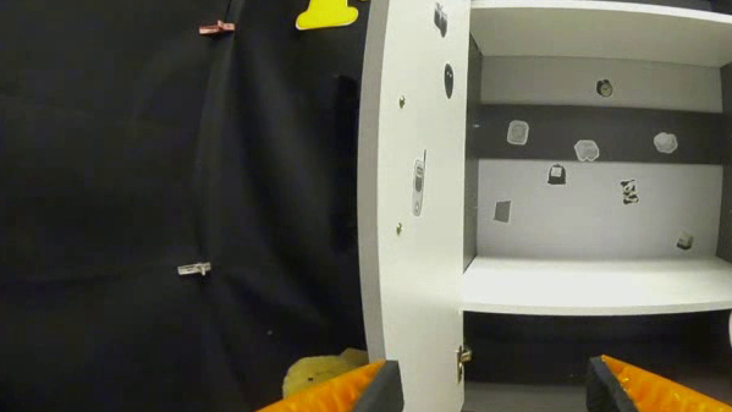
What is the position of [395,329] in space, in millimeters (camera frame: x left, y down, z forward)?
(-17, 102, 274)

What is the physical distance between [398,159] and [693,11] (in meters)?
0.467

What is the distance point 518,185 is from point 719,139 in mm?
423

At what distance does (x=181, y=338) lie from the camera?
87.7cm

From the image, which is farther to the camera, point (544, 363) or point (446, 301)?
point (544, 363)

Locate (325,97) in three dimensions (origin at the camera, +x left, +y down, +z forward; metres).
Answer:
(0.113, -0.303, 0.953)

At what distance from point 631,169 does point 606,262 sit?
20.6 cm

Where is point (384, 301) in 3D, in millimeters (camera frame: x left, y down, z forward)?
(-10, 72, 257)

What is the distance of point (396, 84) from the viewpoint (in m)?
0.259

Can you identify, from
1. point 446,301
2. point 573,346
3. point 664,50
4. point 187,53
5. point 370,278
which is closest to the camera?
point 370,278

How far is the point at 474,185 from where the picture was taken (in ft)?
2.208

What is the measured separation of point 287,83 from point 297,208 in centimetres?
36.0

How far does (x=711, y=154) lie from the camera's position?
51.3cm

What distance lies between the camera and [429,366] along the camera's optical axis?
0.353 m

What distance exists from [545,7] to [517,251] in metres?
0.507

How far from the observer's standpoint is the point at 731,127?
1.479ft

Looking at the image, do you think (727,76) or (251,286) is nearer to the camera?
(727,76)

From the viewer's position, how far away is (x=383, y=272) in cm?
25.7

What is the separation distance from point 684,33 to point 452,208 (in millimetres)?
458

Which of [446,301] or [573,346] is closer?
[446,301]

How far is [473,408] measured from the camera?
1.600 feet

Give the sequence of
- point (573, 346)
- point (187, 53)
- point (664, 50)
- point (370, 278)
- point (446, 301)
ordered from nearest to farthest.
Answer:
point (370, 278) < point (446, 301) < point (664, 50) < point (573, 346) < point (187, 53)

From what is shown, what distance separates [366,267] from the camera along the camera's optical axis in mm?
254
